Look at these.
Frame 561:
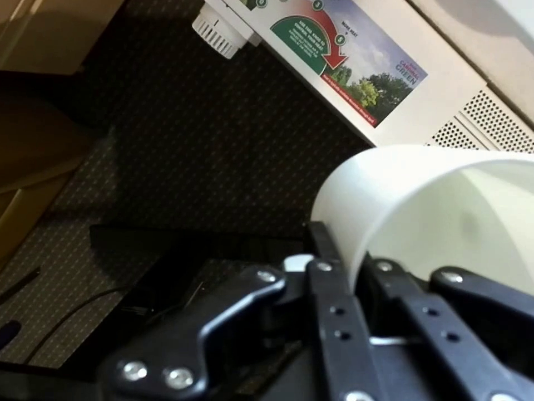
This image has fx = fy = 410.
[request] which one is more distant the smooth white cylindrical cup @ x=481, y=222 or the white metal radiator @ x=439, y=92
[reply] the white metal radiator
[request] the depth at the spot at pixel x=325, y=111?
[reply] 1.072 meters
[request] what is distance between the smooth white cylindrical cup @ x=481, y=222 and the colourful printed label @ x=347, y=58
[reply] 0.303 meters
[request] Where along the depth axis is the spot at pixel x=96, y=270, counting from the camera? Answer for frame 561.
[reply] 1.250 meters
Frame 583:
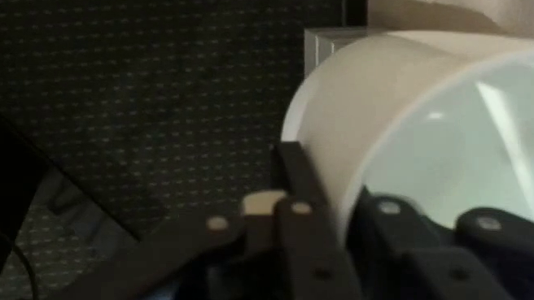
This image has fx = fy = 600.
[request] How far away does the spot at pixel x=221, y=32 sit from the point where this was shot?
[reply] 1.134 meters
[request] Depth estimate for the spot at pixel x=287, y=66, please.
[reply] 1.185 meters
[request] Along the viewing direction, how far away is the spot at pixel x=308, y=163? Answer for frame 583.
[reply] 0.155 meters
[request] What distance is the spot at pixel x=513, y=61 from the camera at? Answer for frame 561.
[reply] 0.346 meters
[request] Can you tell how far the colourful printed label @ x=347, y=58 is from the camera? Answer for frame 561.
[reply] 0.442 meters
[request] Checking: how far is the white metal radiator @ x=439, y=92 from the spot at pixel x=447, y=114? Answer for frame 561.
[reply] 0.025 meters
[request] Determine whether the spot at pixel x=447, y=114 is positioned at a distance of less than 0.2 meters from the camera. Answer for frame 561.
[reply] no
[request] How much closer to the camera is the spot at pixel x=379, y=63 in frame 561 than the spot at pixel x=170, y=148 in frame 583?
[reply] 0.751 meters
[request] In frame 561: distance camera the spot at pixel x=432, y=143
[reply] 0.456 meters
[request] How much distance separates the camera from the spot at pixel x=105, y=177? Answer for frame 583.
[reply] 1.178 meters
